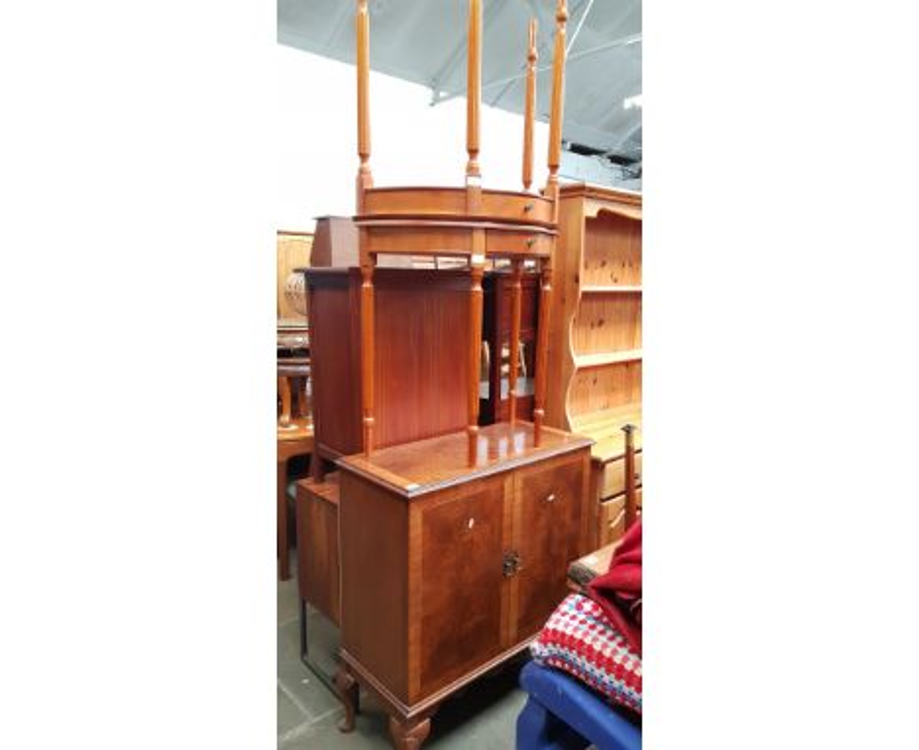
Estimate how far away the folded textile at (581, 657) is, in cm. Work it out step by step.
Endpoints: (531, 643), (642, 703)
Physical span ~ 25.1 cm
Span in the image = sqrt((642 - 531)**2 + (703 - 643)**2) = 126 px
Focal length ~ 580 px
Depth = focal length * physical span / span in the image = 580 * 25.1 / 126 = 115.5 cm
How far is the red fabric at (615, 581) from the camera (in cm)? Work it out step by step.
Endpoints: (640, 516), (640, 656)
Physical span ~ 26.6 cm
Span in the image = 656 - 516 = 140 px
Depth = focal length * physical span / span in the image = 580 * 26.6 / 140 = 110.2 cm
